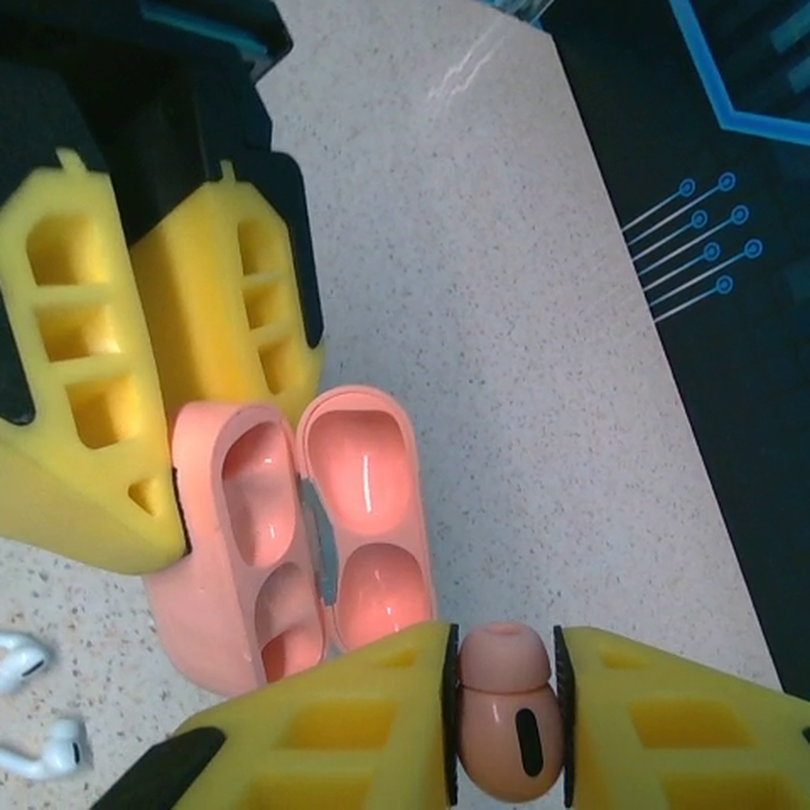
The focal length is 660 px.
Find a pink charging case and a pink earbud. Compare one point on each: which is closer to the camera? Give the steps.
Pink charging case: at (247, 611), depth ≈ 11.2 cm
Pink earbud: at (508, 709), depth ≈ 8.2 cm
Depths: 8.2 < 11.2
Closer to the camera: pink earbud
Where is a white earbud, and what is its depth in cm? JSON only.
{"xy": [29, 657], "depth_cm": 27.6}
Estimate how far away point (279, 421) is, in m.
0.117
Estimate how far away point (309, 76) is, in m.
0.508
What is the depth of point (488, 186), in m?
0.604
